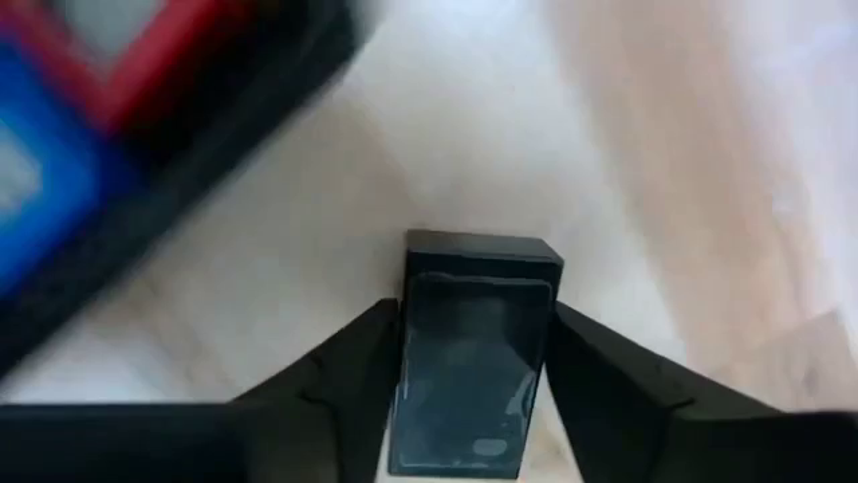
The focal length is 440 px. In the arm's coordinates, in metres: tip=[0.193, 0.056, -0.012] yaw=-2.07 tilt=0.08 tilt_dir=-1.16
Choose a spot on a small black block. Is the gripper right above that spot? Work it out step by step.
Small black block: pixel (472, 361)
Spot straight below the gripper: (470, 316)
Offset right in the picture ≈ -0.002 m
Offset up in the picture ≈ -0.003 m
Picture right, in the arm's axes = (cos(yaw), sin(yaw)) = (cos(-2.07), sin(-2.07)) = (-0.479, -0.878)
Picture up, in the arm's axes = (-sin(yaw), cos(yaw)) = (0.878, -0.479)
Move = offset right × picture right + offset up × picture up = -0.002 × (-0.479, -0.878) + (-0.003) × (0.878, -0.479) = (-0.002, 0.003) m
Target = tip + move = (0.193, 0.056) + (-0.002, 0.003) = (0.191, 0.059) m
Length of the move = √((-0.002)² + 0.003²) = 0.004 m
Lined up (within 0.02 m)? 0.004 < 0.02, so yes
